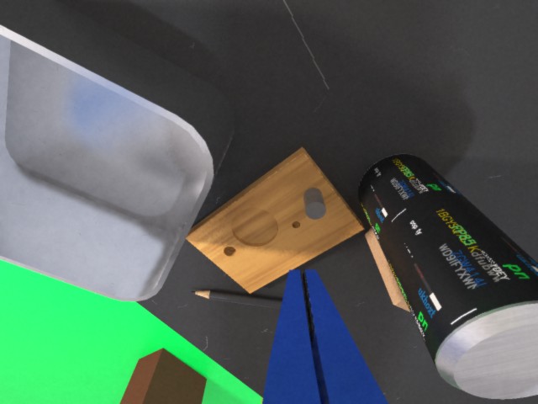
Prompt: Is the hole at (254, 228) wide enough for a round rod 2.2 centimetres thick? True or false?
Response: true

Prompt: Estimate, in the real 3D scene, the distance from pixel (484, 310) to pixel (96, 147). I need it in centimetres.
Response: 23.3

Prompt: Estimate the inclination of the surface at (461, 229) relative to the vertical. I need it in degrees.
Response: 0

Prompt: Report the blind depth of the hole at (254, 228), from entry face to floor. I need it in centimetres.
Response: 0.4

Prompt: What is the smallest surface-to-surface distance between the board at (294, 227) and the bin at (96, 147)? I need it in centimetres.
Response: 0.4

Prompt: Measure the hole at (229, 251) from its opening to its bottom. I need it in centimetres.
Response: 0.8

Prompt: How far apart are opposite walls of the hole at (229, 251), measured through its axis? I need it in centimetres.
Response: 1.1

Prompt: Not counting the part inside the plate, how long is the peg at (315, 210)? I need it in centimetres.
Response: 2.0

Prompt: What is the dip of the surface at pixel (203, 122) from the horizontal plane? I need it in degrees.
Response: 90

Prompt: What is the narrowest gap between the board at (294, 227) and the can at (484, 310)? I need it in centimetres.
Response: 0.8

